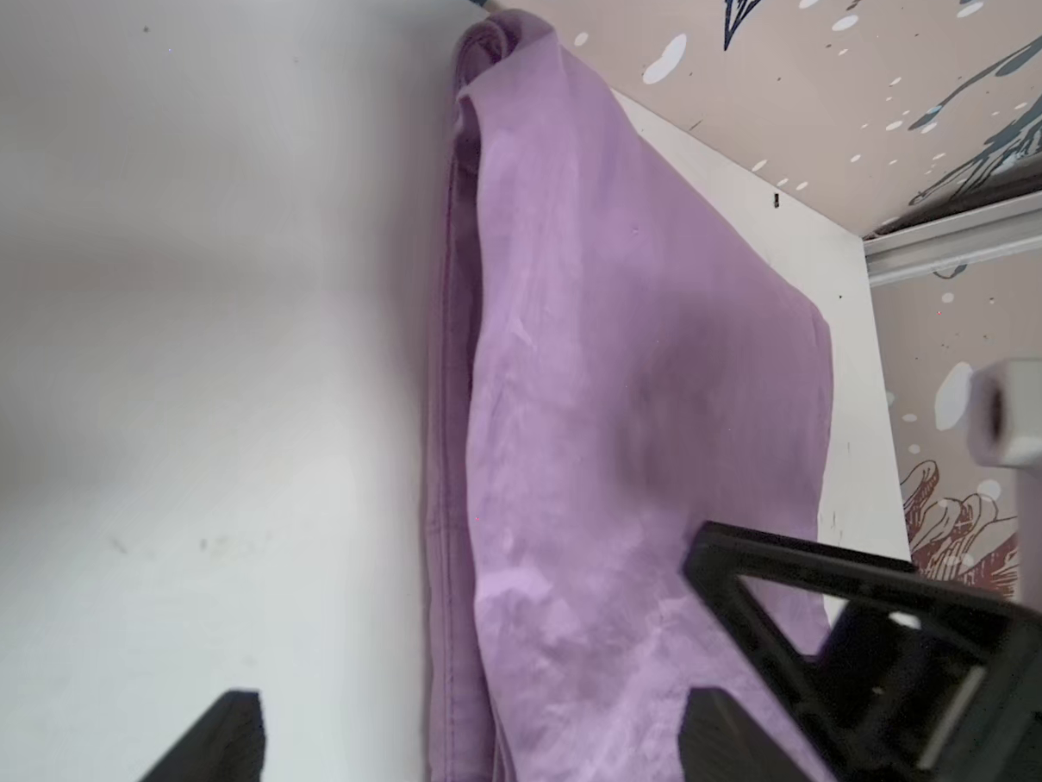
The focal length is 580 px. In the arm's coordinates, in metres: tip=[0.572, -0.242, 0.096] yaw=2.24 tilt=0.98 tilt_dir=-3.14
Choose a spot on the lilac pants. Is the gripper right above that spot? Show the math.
Lilac pants: pixel (597, 371)
Where the gripper would land: (279, 648)
Error right in the image ≈ 0.100 m
Error up in the image ≈ 0.081 m
Image right, in the arm's axes = (cos(yaw), sin(yaw)) = (cos(2.24), sin(2.24)) = (-0.620, 0.784)
Image up, in the arm's axes = (-sin(yaw), cos(yaw)) = (-0.784, -0.620)
Move = error right * image right + error up * image up = 0.100 * (-0.620, 0.784) + 0.081 * (-0.784, -0.620) = (-0.126, 0.028) m
New position = tip + move = (0.572, -0.242) + (-0.126, 0.028) = (0.446, -0.214) m
Distance to move = sqrt((-0.126)^2 + 0.028^2) = 0.129 m
Lined up (within 0.02 m)? 0.129 >= 0.02, so no
